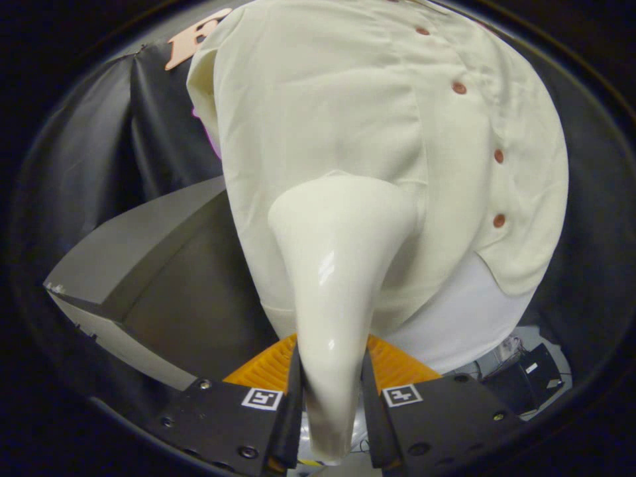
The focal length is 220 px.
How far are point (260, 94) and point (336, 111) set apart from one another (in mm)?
60

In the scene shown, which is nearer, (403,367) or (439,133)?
(403,367)

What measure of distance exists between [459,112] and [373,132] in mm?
77

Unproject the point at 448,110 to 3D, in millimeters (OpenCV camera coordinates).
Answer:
(95, -113, 114)

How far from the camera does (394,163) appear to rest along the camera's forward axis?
0.464 feet

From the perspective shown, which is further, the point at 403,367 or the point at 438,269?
the point at 438,269

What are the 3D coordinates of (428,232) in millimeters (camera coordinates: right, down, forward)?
(92, -6, 165)

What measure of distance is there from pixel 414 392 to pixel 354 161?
157 mm

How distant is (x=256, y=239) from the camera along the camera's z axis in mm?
175

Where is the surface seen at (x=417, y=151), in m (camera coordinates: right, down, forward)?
(0.070, -0.074, 0.134)

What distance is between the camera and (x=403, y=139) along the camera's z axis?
0.13m

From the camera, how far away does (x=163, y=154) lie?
1.528ft

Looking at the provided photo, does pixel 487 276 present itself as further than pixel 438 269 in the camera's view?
Yes

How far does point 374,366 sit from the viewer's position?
90 mm

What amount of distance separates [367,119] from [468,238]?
14.1 cm

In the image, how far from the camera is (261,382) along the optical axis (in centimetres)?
7.7

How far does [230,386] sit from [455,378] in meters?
0.09

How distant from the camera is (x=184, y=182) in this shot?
1.749 feet

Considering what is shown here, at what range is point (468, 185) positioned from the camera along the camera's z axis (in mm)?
137

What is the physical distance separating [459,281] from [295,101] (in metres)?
0.25

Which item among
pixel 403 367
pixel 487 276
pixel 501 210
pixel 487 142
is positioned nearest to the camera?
pixel 403 367

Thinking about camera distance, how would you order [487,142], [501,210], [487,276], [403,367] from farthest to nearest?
[487,276]
[501,210]
[487,142]
[403,367]

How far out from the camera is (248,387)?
2.53 inches
